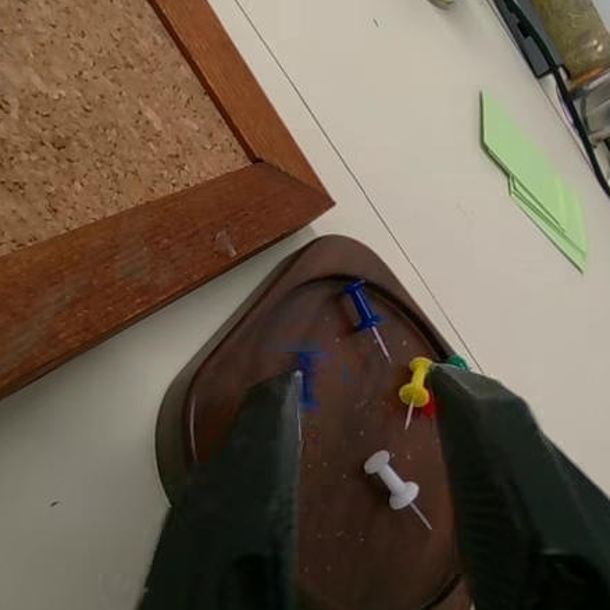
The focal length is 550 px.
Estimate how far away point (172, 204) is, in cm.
12.4
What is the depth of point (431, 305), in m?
0.220
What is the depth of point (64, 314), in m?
0.096
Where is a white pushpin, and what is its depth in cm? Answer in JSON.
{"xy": [402, 492], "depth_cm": 14.6}
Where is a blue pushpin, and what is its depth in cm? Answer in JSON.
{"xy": [368, 321], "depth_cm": 16.2}
